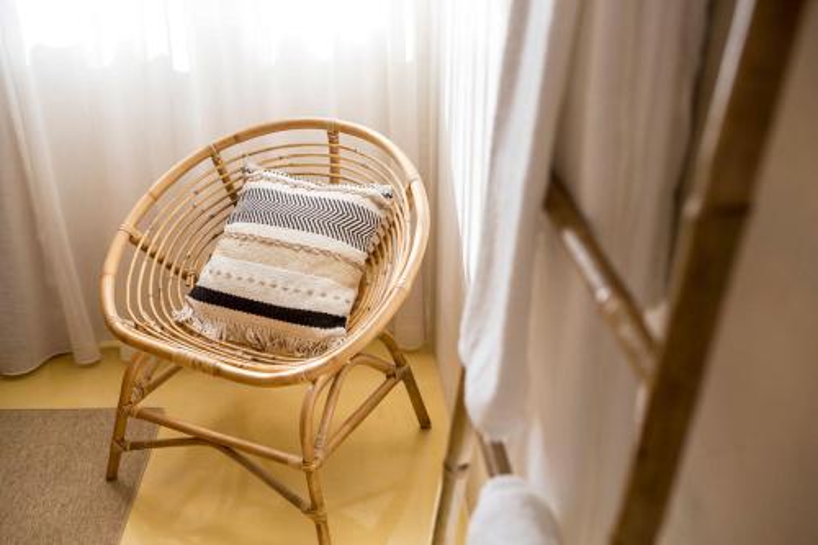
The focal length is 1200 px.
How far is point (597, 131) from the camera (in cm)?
159.4
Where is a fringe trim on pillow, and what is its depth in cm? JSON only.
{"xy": [254, 336], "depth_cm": 261.9}
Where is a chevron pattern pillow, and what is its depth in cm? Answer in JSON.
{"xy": [288, 264], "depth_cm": 262.8}
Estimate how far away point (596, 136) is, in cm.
159.6
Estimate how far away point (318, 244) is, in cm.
263.8
